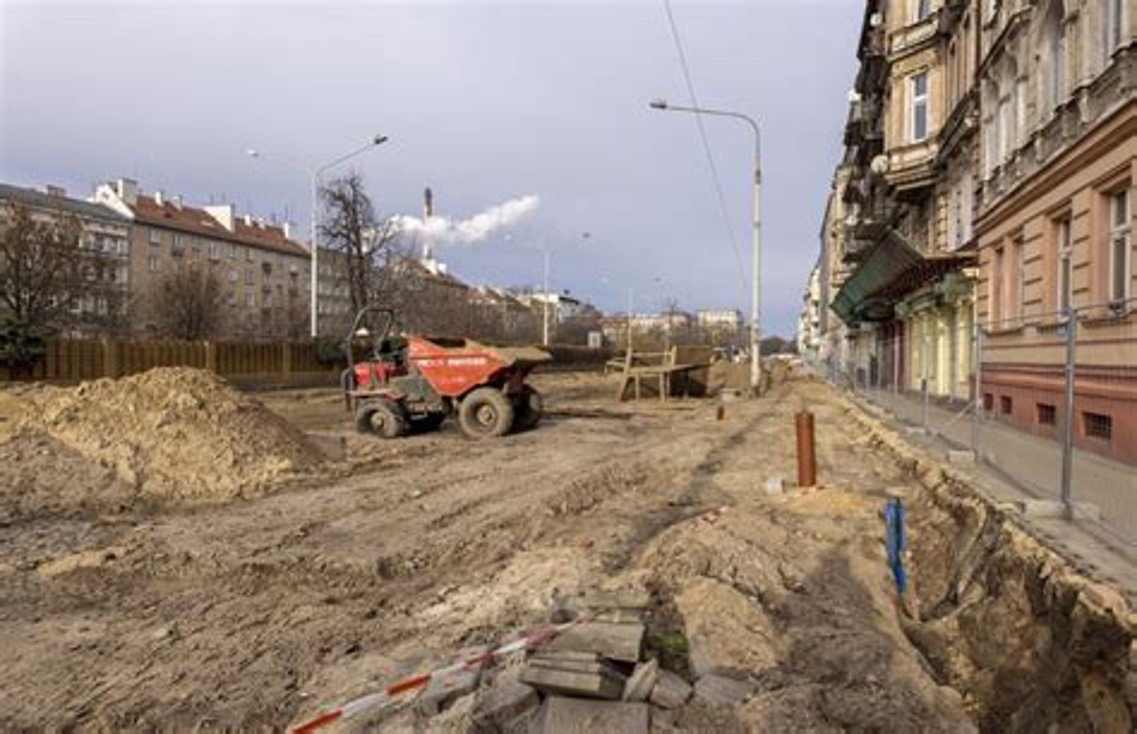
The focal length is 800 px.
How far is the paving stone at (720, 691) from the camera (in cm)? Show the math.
Endpoints: (693, 683), (752, 695)
True size ≈ 29.8 cm
Apparent size = √((752 - 693)² + (695 - 683)²) = 60 px
Distance = focal length · true size / apparent size = 800 · 29.8 / 60 = 397.3 cm
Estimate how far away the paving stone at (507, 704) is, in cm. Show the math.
Endpoints: (476, 730), (535, 688)
True size ≈ 33.4 cm
Apparent size = √((535 - 476)² + (730 - 688)²) = 72 px
Distance = focal length · true size / apparent size = 800 · 33.4 / 72 = 371.1 cm
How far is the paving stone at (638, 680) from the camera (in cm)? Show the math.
Endpoints: (653, 658), (632, 701)
True size ≈ 23.1 cm
Apparent size = √((653 - 632)² + (701 - 658)²) = 48 px
Distance = focal length · true size / apparent size = 800 · 23.1 / 48 = 385.0 cm
